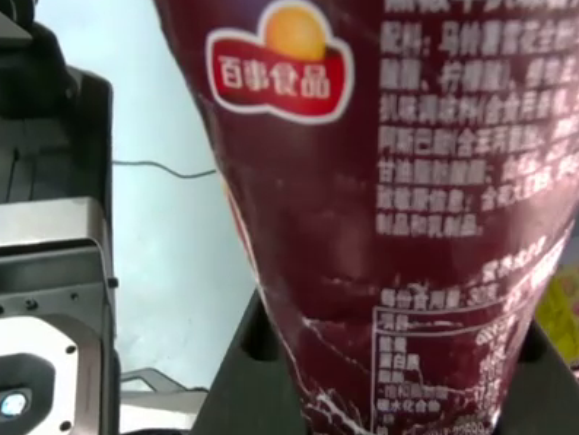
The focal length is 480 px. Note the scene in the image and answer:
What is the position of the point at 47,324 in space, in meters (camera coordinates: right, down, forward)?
(-0.181, 0.081, 0.375)

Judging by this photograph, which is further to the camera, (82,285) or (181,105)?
(181,105)

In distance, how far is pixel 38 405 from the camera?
34.4cm

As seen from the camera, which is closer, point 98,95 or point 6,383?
point 6,383

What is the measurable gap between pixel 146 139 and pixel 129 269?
1.674 feet

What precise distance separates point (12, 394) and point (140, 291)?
1.036m

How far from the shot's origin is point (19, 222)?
407 millimetres

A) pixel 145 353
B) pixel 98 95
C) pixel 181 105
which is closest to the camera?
pixel 98 95

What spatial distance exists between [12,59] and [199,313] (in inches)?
37.50

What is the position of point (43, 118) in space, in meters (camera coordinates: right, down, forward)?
(-0.228, -0.091, 0.473)

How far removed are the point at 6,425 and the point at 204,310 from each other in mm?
977

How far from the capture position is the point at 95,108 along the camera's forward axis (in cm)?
49.3

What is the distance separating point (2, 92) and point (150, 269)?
996 mm

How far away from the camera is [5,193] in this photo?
42.4 cm

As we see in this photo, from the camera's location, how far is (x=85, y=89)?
0.506 meters

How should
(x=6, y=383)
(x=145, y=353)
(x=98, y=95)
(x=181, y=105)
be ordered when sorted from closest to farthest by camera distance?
(x=6, y=383)
(x=98, y=95)
(x=145, y=353)
(x=181, y=105)

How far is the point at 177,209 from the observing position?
151.7 centimetres

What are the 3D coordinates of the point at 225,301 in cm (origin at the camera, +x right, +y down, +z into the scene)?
(-17.1, 22.7, 130.9)

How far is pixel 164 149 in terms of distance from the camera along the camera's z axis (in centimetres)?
166.2

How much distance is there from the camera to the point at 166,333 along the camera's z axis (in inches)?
50.26

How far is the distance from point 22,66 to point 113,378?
10.84 inches

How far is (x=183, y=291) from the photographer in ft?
4.411

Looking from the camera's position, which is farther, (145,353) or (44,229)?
(145,353)
